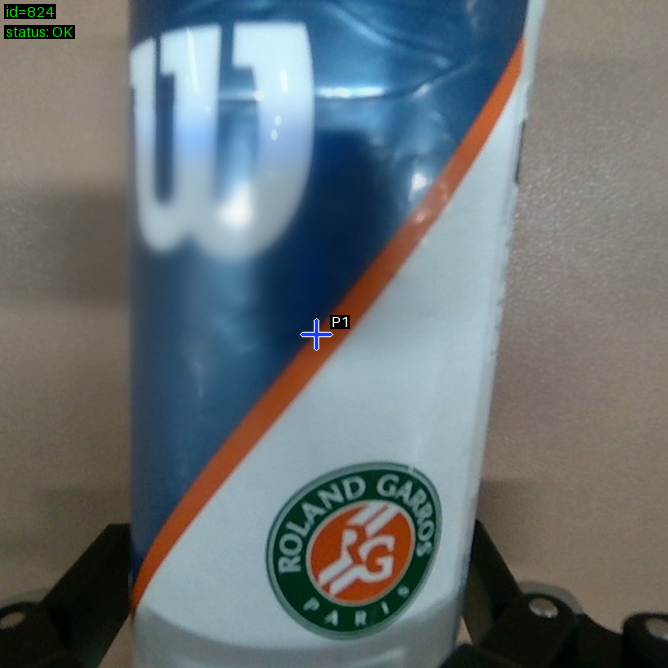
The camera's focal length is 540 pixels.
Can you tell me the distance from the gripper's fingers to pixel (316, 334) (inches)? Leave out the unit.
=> 4.1
